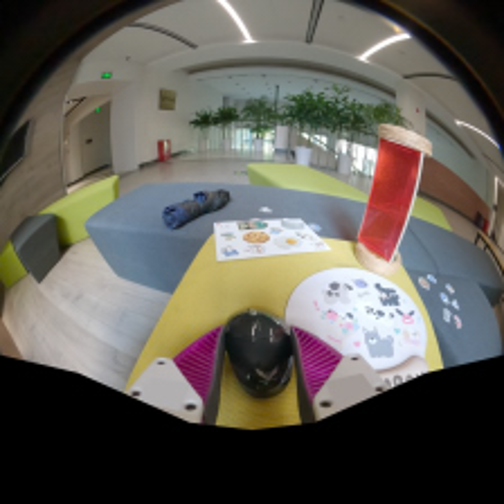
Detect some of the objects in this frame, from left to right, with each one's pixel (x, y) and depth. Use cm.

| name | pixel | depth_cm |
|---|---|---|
| red fire extinguisher box | [163, 145] | 431.6 |
| framed wall picture | [167, 97] | 390.9 |
| green potted plant | [203, 120] | 520.1 |
| green potted plant | [223, 118] | 512.9 |
| white rectangular sticker sheet | [257, 237] | 38.5 |
| green potted plant | [257, 115] | 505.4 |
| green upholstered bench | [289, 176] | 106.2 |
| green potted plant | [307, 111] | 293.3 |
| red cylindrical lamp | [399, 154] | 21.1 |

